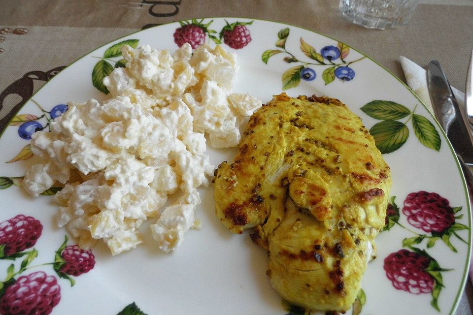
How much distance separates the camera from the grilled chicken breast seen at (307,198)? Roughly is fine. -> Somewhere near 23 centimeters.
Could you tell me whether the grilled chicken breast seen at (307,198) would fit into a gap 4 centimeters wide? -> No.
